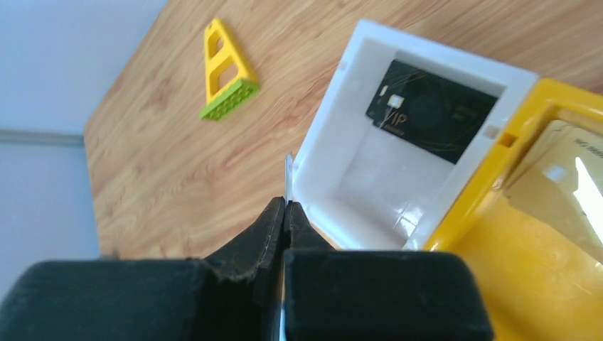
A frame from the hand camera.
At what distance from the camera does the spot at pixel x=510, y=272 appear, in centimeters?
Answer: 22.3 centimeters.
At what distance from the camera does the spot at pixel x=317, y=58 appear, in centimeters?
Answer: 34.0 centimeters.
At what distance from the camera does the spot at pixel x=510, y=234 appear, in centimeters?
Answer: 22.3 centimeters.
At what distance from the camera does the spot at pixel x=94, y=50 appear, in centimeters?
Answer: 60.9 centimeters.
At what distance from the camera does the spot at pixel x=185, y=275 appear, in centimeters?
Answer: 3.3 centimeters.
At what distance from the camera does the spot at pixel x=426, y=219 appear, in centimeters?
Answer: 19.1 centimeters.
